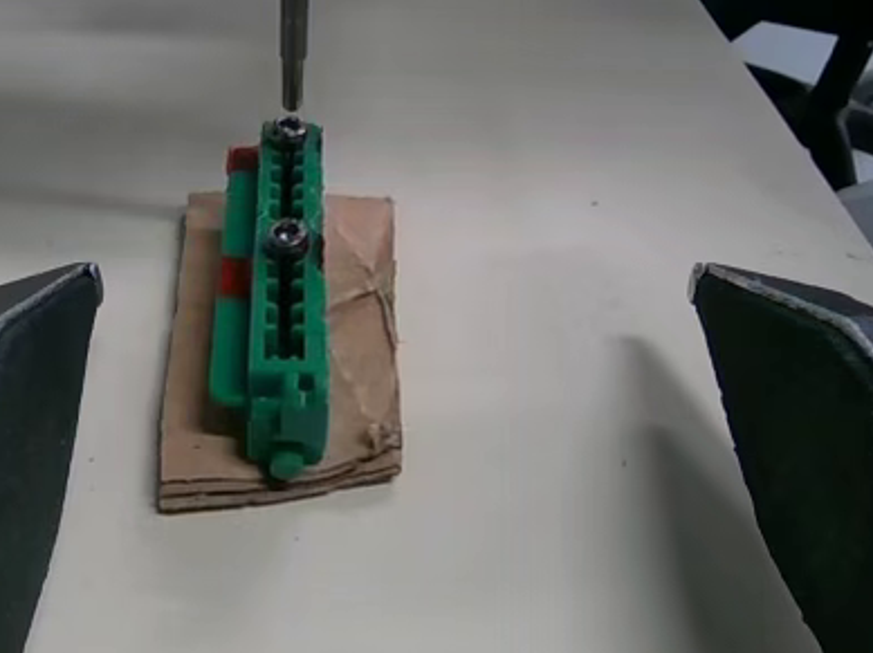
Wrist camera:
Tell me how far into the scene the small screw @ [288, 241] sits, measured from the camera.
Roughly 10.2 centimeters.

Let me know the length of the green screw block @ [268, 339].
Roughly 4.2 centimeters at its longest.

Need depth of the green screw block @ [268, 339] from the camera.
Estimated at 9.6 centimeters.

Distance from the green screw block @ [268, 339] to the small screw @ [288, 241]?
It comes to 1.2 centimeters.

